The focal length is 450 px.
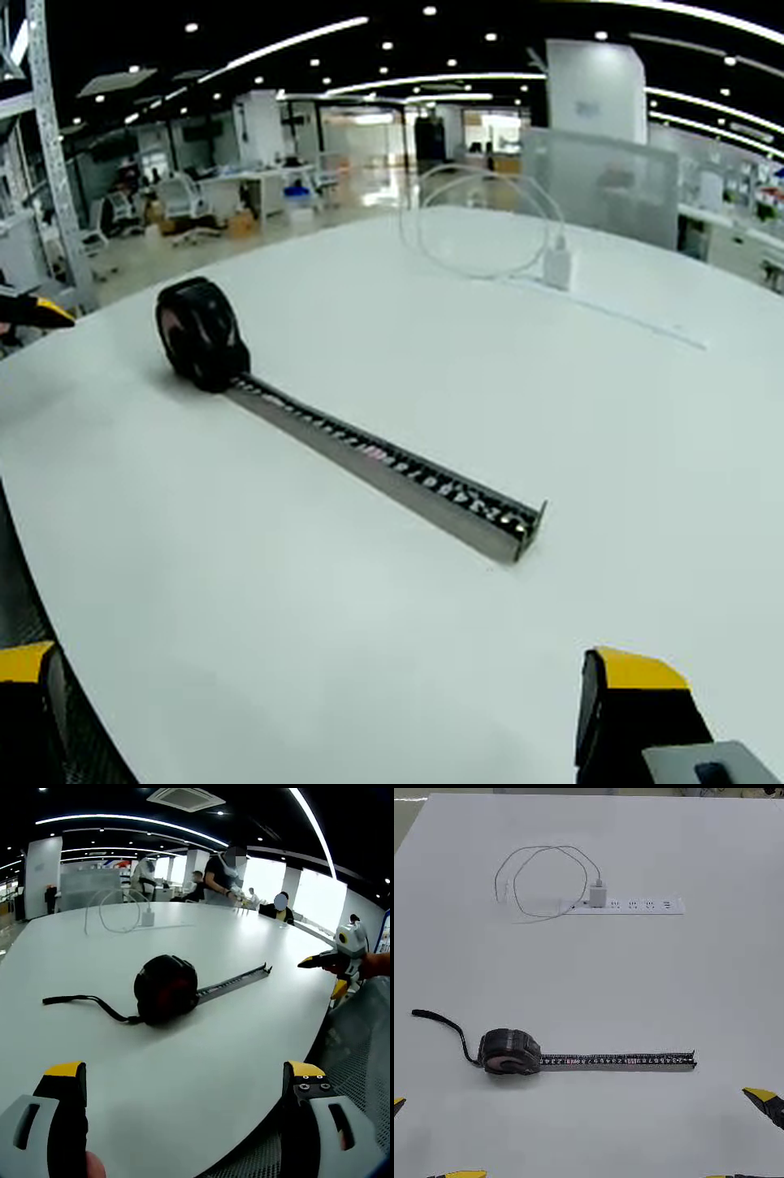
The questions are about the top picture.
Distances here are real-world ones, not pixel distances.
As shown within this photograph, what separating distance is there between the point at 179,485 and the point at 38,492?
0.389 feet

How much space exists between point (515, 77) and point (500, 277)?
21.305 feet

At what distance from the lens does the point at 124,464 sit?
26.1 centimetres

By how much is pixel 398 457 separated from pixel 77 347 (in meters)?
0.443

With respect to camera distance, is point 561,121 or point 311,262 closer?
point 311,262

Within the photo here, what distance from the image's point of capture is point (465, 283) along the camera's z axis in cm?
52.6

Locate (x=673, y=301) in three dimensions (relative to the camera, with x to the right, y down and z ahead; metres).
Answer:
(0.386, -0.129, 0.516)

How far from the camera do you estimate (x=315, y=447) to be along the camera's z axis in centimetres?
27.3

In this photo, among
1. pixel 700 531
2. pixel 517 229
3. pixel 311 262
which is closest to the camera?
pixel 700 531

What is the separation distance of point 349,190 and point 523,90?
3090 millimetres

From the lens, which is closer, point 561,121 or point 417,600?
point 417,600

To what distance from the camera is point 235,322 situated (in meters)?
0.338

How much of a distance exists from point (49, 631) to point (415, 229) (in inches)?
30.65

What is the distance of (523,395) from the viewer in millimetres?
320

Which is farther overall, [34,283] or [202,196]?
[202,196]

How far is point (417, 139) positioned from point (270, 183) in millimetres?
2285

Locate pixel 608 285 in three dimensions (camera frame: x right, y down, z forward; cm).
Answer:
(29.3, -14.5, 54.4)

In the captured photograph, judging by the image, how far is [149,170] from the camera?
4.884 metres

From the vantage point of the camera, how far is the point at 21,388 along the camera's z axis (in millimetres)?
374

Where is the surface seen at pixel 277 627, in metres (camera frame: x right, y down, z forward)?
(-0.047, 0.100, 0.168)

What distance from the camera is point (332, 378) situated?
34.2 cm

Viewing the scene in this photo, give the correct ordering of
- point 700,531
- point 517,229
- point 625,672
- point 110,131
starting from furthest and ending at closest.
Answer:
point 110,131, point 517,229, point 700,531, point 625,672

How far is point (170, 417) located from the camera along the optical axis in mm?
305
